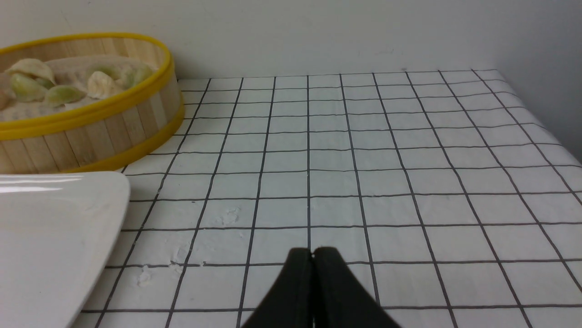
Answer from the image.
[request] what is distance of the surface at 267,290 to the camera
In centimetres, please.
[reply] 29.3 centimetres
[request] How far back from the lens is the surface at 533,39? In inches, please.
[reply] 22.5 inches
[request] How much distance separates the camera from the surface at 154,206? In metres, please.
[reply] 0.374 metres
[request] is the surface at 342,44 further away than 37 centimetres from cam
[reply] Yes
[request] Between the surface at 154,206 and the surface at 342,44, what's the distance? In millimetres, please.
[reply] 349 millimetres
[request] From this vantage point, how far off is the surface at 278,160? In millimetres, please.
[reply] 427 millimetres
